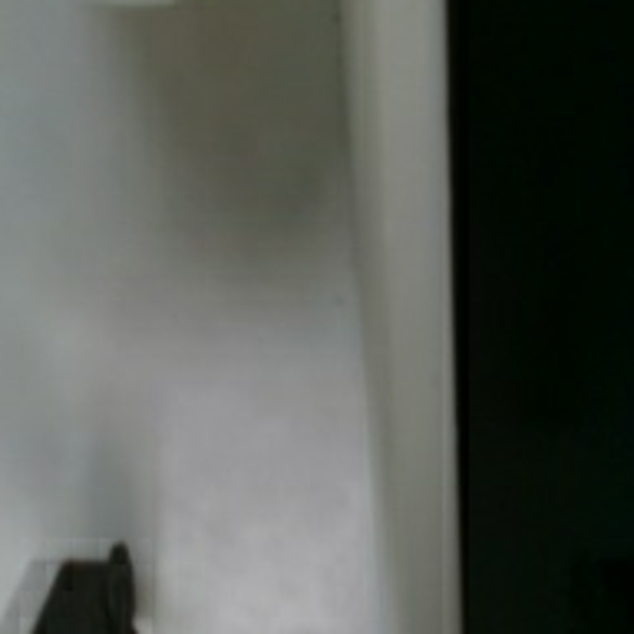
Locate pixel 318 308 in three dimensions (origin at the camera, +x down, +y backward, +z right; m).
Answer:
(-0.001, -0.088, 0.000)

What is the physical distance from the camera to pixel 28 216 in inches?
3.11

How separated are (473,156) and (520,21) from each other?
17mm

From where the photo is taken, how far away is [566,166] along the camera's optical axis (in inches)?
3.47

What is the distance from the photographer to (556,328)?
8.4 centimetres

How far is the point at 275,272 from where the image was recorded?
0.086 metres

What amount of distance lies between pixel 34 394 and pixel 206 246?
3.1cm

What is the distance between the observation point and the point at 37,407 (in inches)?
3.36

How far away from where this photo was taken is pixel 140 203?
0.264 ft

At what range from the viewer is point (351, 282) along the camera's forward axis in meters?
0.082

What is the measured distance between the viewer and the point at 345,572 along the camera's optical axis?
99 millimetres

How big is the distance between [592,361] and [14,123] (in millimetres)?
98

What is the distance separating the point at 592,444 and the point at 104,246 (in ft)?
0.282

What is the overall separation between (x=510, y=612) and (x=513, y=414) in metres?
0.022

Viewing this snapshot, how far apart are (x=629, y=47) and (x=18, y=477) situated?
10.8 cm

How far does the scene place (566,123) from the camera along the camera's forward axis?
8.7 centimetres

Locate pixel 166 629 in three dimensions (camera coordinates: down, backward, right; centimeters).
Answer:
(3.3, -9.7, -2.8)

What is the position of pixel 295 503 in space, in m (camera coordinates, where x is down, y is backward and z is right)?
(0.019, -0.095, -0.004)
